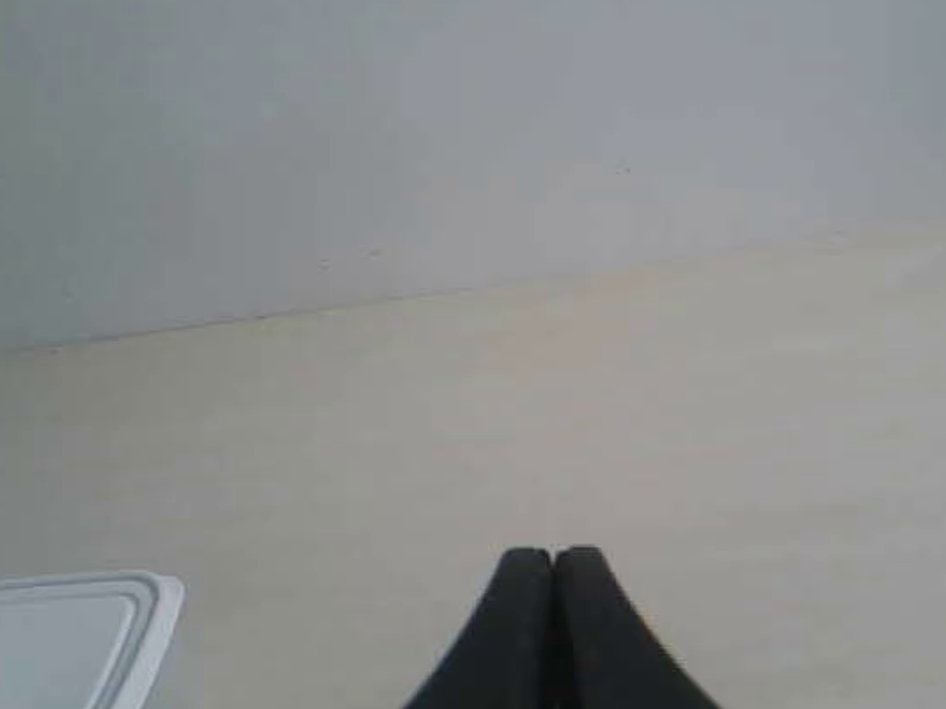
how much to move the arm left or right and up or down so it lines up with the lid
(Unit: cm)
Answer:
left: 17.2 cm, down: 13.4 cm
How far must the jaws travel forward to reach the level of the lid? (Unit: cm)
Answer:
roughly 16.8 cm
